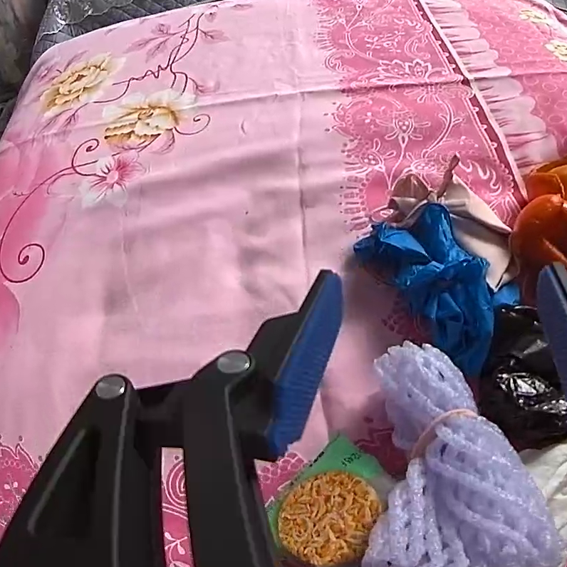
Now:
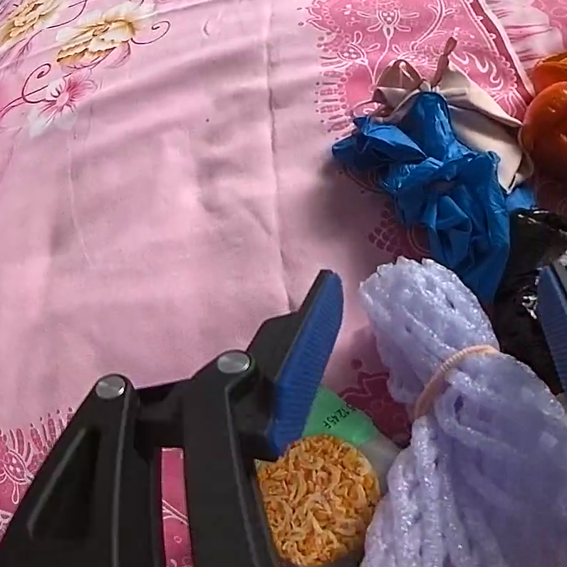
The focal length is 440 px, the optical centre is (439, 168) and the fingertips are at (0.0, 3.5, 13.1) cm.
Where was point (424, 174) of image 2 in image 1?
[428, 276]
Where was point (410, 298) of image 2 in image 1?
[412, 373]
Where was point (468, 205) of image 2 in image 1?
[462, 301]
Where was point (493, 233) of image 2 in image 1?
[480, 324]
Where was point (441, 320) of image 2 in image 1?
[434, 390]
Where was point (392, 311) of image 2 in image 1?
[397, 382]
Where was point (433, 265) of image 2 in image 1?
[430, 349]
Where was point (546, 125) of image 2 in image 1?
[531, 233]
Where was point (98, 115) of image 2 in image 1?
[147, 197]
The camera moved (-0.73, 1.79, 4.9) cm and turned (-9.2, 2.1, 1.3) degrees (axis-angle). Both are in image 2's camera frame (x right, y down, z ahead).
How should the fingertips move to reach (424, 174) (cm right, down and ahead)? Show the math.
Same point in image 1: (428, 276)
Lens distortion: too large to triangulate
Estimated depth ≈ 19.2 cm
Right of the camera = (x − centre x) × depth ÷ focal length = (424 − 439) × 19.2 ÷ 440 = -0.7 cm
Down from the camera = (y − centre y) × depth ÷ focal length = (174 − 168) × 19.2 ÷ 440 = 0.3 cm
From the fingertips = (right, down, depth) − fingertips = (-0.7, 0.3, 19.2) − (0.0, 3.5, 13.1) = (-0.7, -3.2, 6.1) cm
Between the fingers? no
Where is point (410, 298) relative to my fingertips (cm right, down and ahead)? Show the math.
Same point in image 1: (412, 373)
Lens distortion: too large to triangulate
Estimated depth ≈ 13.6 cm
Right of the camera ≈ -0.9 cm
Down from the camera ≈ 4.2 cm
From the fingertips = (right, down, depth) − fingertips = (-0.9, 4.2, 13.6) − (0.0, 3.5, 13.1) = (-0.9, 0.7, 0.5) cm
Between the fingers? yes
